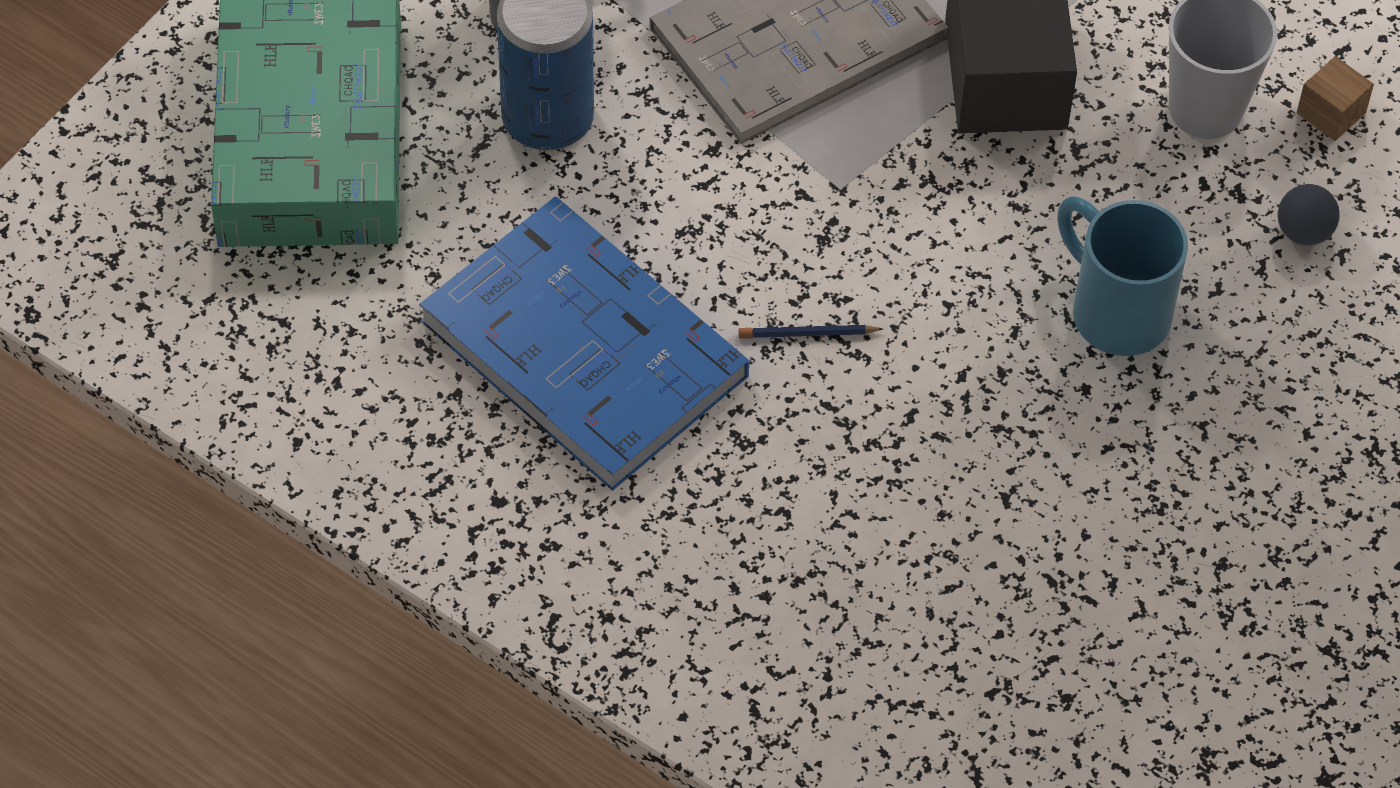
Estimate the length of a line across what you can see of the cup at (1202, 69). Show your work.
Actual span ≈ 6.7 cm
Edge pixels: (1169, 69), (1264, 69)
Span in the image = 1264 - 1169 = 95 px
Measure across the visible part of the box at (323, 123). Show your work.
Actual span ≈ 12.8 cm
Edge pixels: (215, 122), (399, 124)
Span in the image = sqrt((399 - 215)^2 + (124 - 122)^2) = 184 px
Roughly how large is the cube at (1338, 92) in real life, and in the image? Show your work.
Actual span ≈ 4.8 cm
Edge pixels: (1315, 125), (1355, 70)
Span in the image = sqrt((1355 - 1315)^2 + (125 - 70)^2) = 68 px
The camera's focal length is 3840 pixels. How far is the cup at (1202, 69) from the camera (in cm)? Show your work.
Distance from the camera = focal length * actual span / span in the image = 3840 * 6.7 / 95 = 270.8 cm
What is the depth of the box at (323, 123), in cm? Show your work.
Distance from the camera = focal length * actual span / span in the image = 3840 * 12.8 / 184 = 267.1 cm
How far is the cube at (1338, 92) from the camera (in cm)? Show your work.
Distance from the camera = focal length * actual span / span in the image = 3840 * 4.8 / 68 = 271.1 cm
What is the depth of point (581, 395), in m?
2.587
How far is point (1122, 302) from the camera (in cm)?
258.2
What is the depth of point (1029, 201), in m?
2.703
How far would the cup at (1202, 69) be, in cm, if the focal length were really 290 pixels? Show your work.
Distance from the camera = focal length * actual span / span in the image = 290 * 6.7 / 95 = 20.5 cm
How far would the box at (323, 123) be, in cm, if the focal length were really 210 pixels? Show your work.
Distance from the camera = focal length * actual span / span in the image = 210 * 12.8 / 184 = 14.6 cm
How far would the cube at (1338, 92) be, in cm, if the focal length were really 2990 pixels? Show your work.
Distance from the camera = focal length * actual span / span in the image = 2990 * 4.8 / 68 = 211.1 cm
